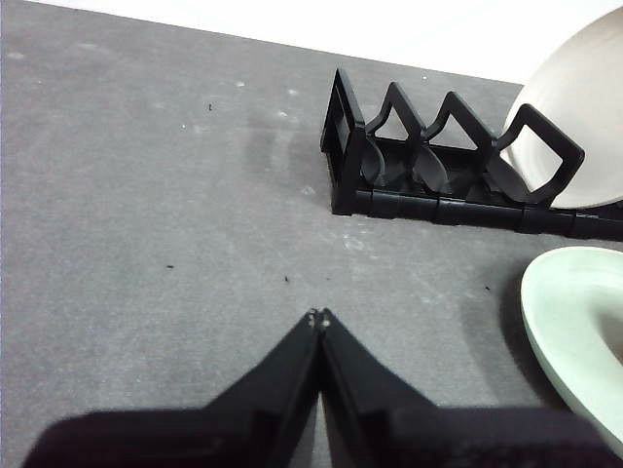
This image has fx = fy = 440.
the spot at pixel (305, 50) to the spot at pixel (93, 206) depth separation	38.2 cm
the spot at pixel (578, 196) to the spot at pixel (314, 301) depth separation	9.9 cm
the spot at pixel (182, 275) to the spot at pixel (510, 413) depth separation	21.5 cm
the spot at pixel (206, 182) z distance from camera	35.3 cm
